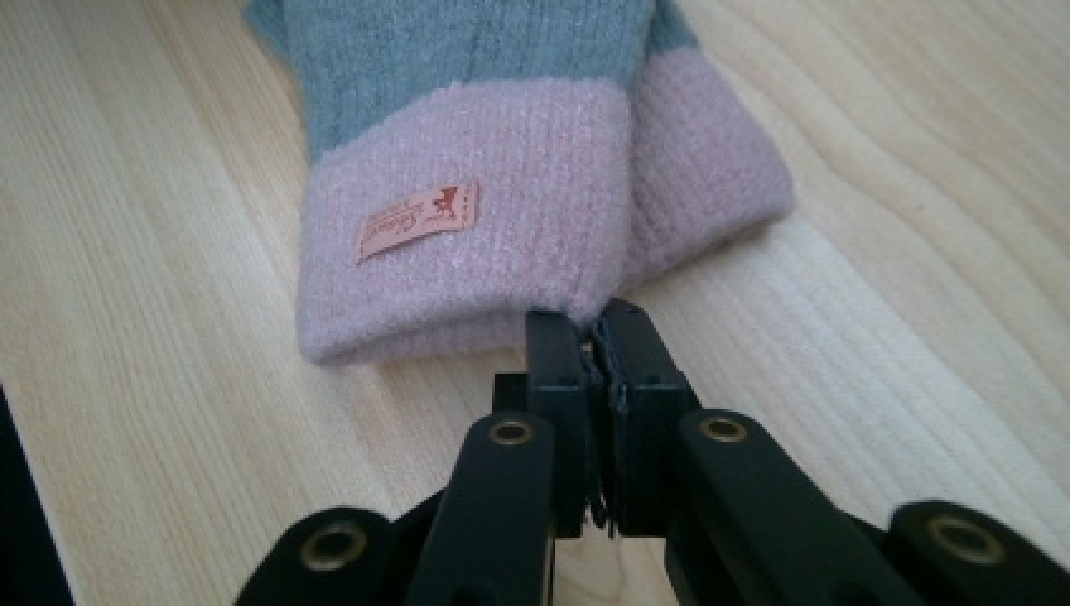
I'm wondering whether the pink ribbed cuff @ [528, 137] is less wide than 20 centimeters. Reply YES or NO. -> YES
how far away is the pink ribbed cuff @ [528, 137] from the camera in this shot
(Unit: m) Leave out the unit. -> 0.121
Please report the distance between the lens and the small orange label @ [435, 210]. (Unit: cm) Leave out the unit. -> 12.1
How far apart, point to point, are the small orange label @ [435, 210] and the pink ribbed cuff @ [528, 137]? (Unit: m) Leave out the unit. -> 0.026
